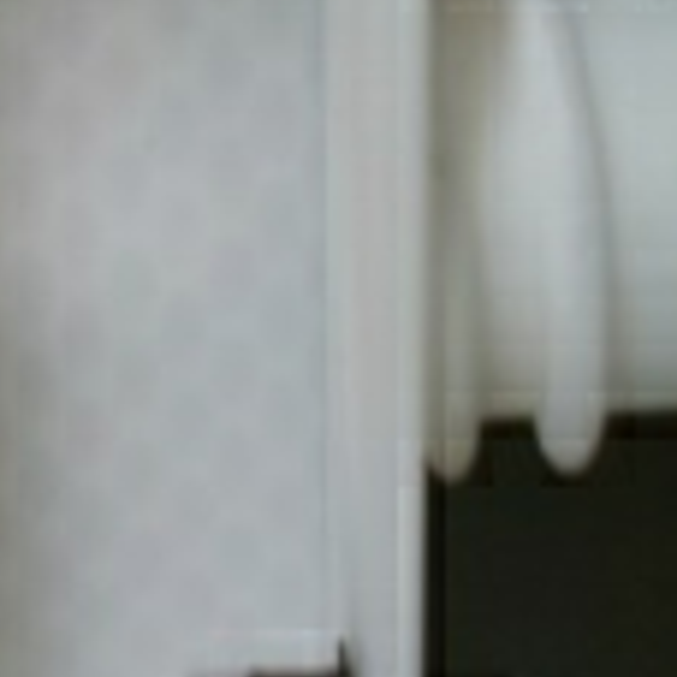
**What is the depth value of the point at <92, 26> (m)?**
The camera is 0.093 m from the point at <92, 26>.

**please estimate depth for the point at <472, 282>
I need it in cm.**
Looks like 6.9 cm.

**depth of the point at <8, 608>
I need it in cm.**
Close to 11.2 cm.

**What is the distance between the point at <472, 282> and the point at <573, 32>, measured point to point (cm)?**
Estimated: 1.3 cm.

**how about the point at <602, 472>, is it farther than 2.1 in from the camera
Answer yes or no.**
Yes.

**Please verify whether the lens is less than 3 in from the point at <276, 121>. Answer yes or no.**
No.

